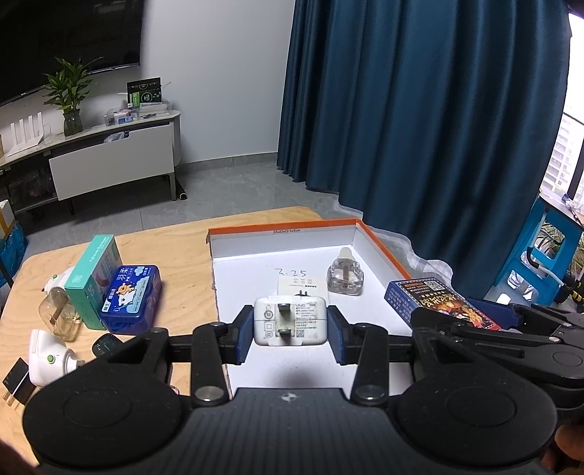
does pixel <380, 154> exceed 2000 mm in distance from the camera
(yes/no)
no
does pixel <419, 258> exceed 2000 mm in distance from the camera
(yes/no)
no
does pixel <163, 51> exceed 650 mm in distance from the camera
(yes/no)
yes
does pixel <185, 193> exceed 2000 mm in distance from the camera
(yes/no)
no
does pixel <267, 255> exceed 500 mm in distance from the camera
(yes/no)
no
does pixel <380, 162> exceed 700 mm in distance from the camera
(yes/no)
yes
